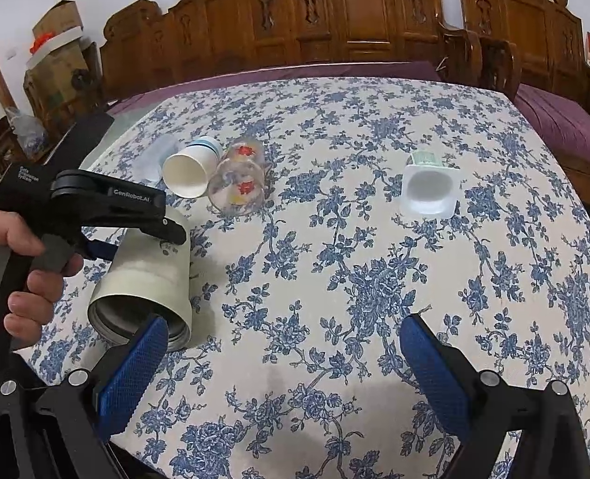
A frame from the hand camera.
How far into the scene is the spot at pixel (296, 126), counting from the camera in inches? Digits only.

19.0

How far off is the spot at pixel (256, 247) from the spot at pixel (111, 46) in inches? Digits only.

82.5

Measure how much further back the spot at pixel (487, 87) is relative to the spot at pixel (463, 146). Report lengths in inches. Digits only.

12.1

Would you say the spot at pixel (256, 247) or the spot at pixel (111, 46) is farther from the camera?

spot at pixel (111, 46)

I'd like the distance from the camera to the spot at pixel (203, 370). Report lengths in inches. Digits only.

8.7

